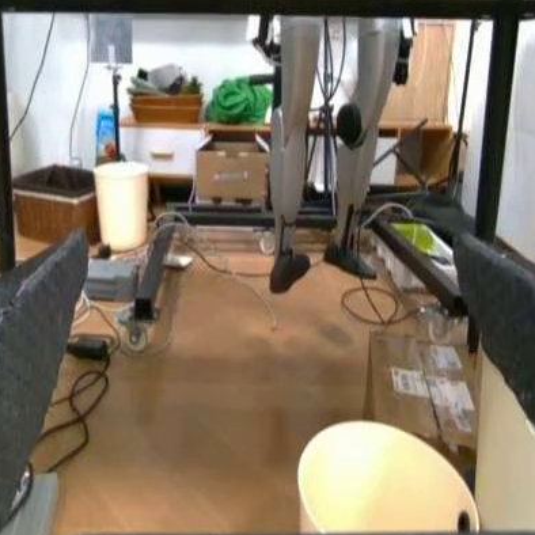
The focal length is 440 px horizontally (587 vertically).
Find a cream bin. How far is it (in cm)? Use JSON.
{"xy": [383, 478], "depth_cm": 68.2}
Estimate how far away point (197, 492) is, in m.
0.930
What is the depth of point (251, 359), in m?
1.349
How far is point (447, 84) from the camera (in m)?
2.400
